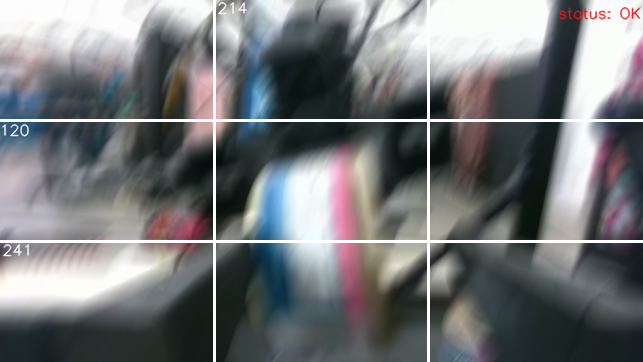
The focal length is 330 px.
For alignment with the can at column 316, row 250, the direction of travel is left.
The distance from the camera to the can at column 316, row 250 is 10.5 centimeters.
